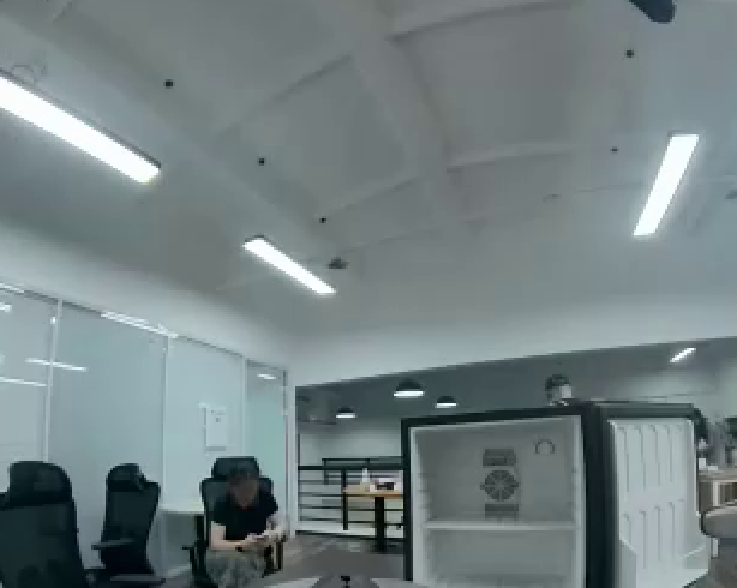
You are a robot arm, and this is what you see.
Prompt: How far do you reckon the spot at column 145, row 385 is from the spot at column 423, row 526 in centimetres?
Response: 306 cm

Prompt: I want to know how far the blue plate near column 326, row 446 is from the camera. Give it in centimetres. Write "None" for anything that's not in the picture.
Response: None

Prompt: Find the depth of the fridge near column 531, row 514. Give it in centimetres. Write "None" for anything that's not in the picture.
Response: 79 cm

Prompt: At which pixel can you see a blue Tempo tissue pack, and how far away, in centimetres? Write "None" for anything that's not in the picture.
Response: None

